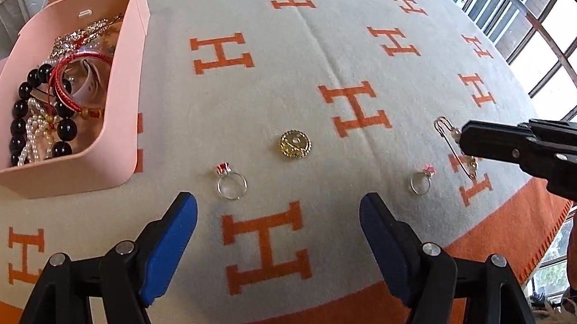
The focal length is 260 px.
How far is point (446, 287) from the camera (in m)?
0.051
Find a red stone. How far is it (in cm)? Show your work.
Location: (231, 183)
Edges: (214, 168), (242, 196)
Size in pixels = √((242 − 214)² + (196 − 168)²) = 40 px
Real size ≈ 2.3 cm
Depth = focal length × real size / size in pixels = 260 × 2.3 / 40 = 14.9 cm
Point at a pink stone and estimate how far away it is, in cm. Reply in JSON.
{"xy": [421, 181], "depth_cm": 15.8}
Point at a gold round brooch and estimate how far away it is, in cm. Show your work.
Location: (296, 144)
Edges: (279, 144), (310, 144)
Size in pixels = 310 − 279 = 31 px
Real size ≈ 2.0 cm
Depth = focal length × real size / size in pixels = 260 × 2.0 / 31 = 16.8 cm
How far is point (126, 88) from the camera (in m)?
0.142
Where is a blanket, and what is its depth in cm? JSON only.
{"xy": [319, 55], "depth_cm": 20.7}
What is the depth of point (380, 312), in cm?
11.2
